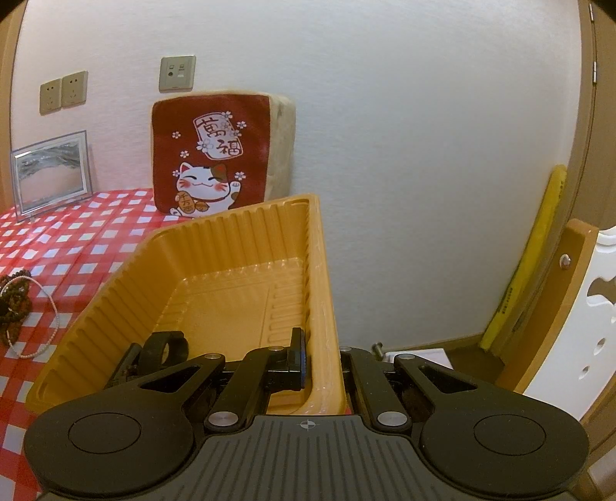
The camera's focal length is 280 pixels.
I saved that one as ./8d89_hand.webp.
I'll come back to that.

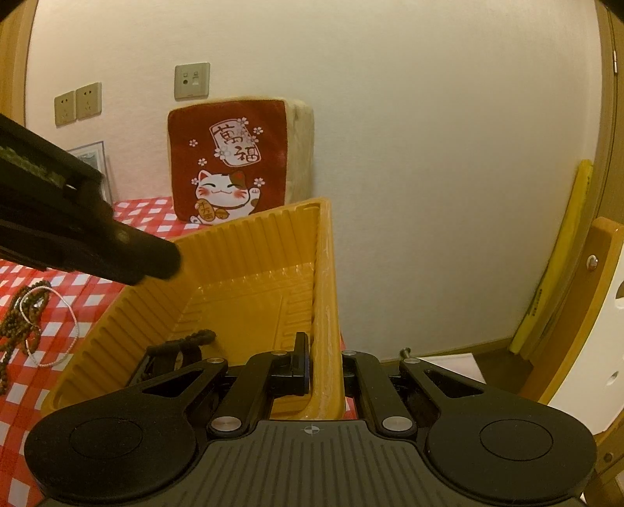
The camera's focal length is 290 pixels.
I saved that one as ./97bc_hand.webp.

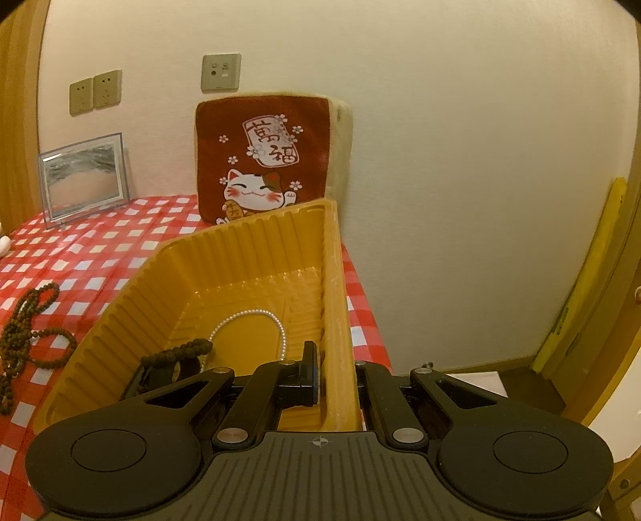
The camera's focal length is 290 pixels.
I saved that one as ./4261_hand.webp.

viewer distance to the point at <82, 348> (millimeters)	149
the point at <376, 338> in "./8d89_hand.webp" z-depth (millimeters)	1134
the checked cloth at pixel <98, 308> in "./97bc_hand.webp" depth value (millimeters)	294
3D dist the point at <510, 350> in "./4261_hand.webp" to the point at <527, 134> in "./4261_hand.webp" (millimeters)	955
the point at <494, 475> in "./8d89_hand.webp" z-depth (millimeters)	33
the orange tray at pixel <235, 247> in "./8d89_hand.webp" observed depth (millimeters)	323
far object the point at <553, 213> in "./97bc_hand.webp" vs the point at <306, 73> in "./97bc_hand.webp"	point at <553, 213> in "./97bc_hand.webp"
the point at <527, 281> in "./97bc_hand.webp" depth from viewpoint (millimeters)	1057
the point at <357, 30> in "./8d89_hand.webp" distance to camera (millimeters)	523
